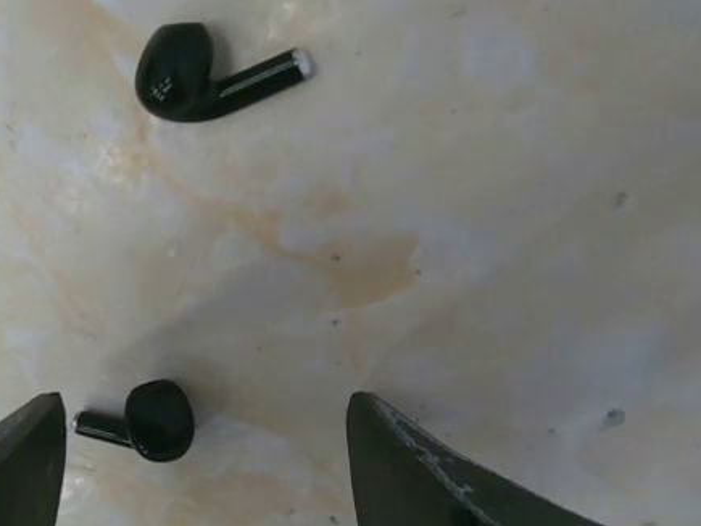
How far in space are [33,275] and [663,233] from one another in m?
0.129

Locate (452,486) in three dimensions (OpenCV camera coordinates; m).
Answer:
(0.013, 0.030, 0.095)

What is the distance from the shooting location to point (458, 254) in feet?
0.465

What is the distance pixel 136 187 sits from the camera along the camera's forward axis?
14.3cm

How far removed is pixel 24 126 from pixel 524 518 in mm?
122

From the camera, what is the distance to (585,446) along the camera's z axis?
150 millimetres

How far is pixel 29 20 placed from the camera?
0.136m

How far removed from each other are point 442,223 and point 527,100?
2.6 cm

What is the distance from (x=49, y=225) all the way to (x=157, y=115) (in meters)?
0.039

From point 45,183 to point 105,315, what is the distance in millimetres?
32

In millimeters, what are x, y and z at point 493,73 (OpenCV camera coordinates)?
(25, -33, 133)

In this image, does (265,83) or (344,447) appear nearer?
(265,83)

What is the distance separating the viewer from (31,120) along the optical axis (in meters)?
0.141

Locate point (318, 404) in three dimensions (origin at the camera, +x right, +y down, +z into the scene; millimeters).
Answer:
(-7, 31, 153)

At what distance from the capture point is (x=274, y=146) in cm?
13.9

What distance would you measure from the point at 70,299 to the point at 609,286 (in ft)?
0.369

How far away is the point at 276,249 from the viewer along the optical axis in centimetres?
14.5

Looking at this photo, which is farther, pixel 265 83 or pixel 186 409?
pixel 186 409

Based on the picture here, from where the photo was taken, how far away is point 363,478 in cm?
13.5

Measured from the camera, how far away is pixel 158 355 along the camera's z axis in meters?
0.154

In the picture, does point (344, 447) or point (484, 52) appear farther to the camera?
point (344, 447)
